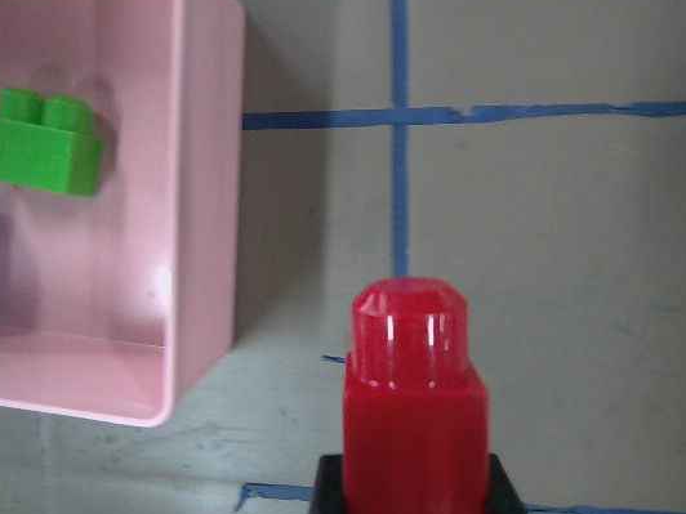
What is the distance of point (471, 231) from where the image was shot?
35.5cm

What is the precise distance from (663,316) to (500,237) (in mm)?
103

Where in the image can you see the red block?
[413,434]

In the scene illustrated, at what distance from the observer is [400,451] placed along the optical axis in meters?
0.130

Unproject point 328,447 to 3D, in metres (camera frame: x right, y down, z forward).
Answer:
(-0.010, 0.123, 0.384)

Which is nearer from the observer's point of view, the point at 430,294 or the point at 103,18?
the point at 430,294

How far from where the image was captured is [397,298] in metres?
0.137

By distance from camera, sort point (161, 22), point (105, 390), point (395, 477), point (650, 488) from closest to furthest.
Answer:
1. point (395, 477)
2. point (105, 390)
3. point (650, 488)
4. point (161, 22)

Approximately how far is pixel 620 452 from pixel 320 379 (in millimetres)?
187

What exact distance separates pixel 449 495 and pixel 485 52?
11.08 inches

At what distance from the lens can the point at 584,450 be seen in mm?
352

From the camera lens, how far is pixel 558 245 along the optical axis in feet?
1.136

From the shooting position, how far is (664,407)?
0.341 meters

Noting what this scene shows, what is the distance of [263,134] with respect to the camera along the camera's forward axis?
37.4 centimetres

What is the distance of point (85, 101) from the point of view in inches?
15.42

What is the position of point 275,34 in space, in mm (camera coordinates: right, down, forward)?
(-41, -135, 369)

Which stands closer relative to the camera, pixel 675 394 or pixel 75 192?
pixel 675 394

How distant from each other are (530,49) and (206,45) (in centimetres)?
17.9
